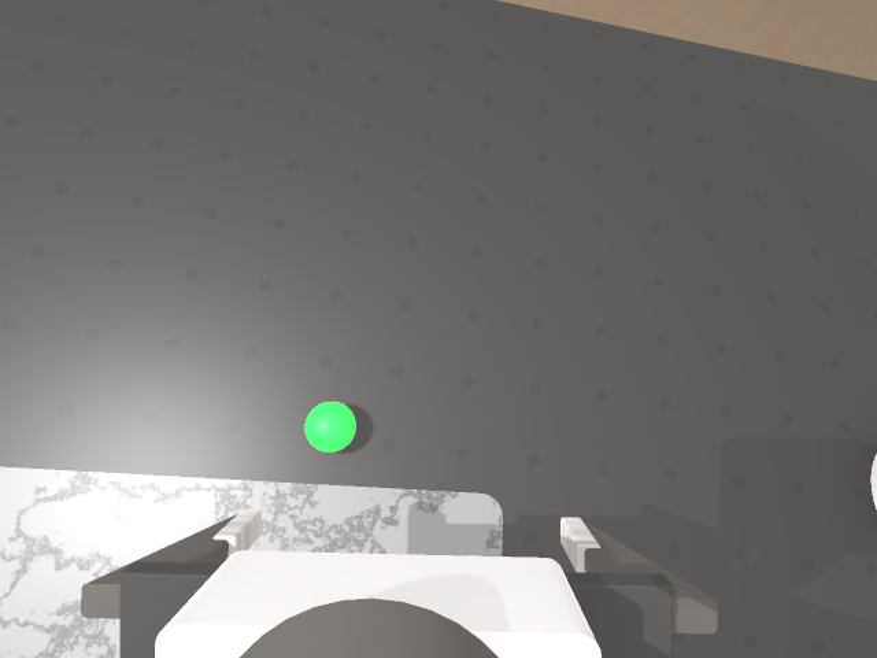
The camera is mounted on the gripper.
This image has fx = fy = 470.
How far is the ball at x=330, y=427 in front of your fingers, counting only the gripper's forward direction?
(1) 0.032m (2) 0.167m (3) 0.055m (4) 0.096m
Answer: (4)
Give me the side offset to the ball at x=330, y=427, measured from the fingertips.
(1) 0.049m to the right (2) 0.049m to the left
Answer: (2)
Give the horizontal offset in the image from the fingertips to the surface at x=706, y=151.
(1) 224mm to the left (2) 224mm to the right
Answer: (2)
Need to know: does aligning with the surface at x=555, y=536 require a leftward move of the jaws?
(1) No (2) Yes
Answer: (1)
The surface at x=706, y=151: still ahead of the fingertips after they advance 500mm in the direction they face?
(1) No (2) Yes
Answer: (1)
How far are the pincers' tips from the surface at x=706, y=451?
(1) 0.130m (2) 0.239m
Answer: (2)
